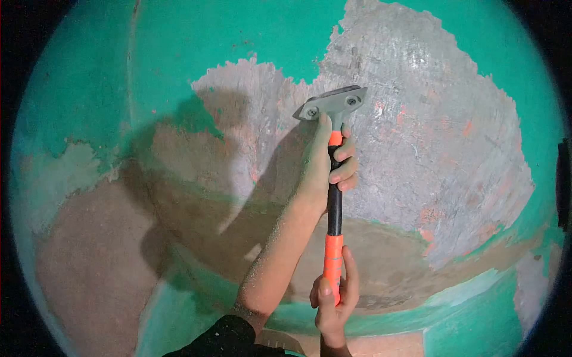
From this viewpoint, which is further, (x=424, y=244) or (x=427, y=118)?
(x=424, y=244)

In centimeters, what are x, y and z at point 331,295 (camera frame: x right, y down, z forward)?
(5.6, 15.0, 21.2)

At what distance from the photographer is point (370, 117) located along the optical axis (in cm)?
26.1

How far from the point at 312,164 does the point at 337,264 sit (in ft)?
0.457

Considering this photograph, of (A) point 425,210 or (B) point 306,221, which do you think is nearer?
(B) point 306,221

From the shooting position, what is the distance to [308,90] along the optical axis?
0.832 ft

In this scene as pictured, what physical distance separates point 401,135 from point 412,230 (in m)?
0.263

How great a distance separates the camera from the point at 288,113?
28.1 centimetres

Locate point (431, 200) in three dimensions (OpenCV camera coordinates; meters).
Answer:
(0.322, 0.035, 0.325)

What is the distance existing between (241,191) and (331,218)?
0.229m

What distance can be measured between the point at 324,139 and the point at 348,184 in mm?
65

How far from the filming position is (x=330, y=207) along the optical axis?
0.235 meters

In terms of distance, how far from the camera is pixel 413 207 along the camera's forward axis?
0.344m

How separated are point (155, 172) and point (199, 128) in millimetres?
223

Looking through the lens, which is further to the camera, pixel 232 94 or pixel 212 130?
pixel 212 130

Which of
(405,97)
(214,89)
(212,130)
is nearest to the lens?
(405,97)

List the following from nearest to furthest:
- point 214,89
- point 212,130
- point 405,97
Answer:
point 405,97 → point 214,89 → point 212,130

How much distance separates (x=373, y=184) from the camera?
1.089 feet

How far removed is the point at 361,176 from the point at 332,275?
18.9 centimetres

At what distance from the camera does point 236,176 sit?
14.69 inches

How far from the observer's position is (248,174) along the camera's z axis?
366 mm

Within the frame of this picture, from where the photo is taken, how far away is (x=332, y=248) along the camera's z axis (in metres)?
0.230

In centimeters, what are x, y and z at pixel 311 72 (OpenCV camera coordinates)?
(3.2, -16.9, 23.4)
